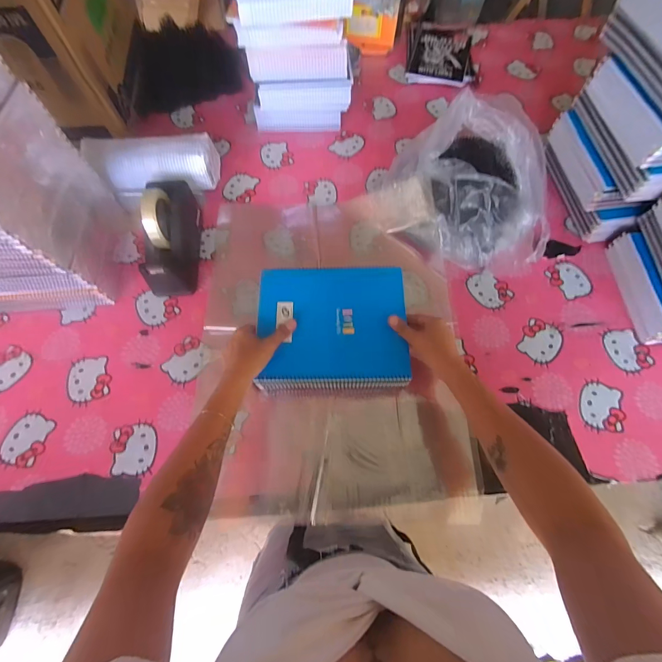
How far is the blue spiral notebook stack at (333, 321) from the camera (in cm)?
58.1
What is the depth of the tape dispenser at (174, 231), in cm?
61.8
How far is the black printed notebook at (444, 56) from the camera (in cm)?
89.3
